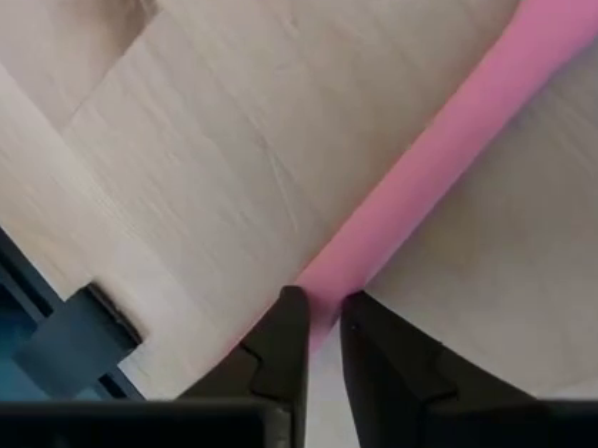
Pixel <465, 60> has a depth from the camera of 9.5 cm.
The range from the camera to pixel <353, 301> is 9.6 cm.
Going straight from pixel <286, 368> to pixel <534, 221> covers 6.0 cm.
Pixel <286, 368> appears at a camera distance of 6.7 cm.
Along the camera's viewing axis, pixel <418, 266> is 10.0 cm out.
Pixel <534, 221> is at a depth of 9.5 cm.
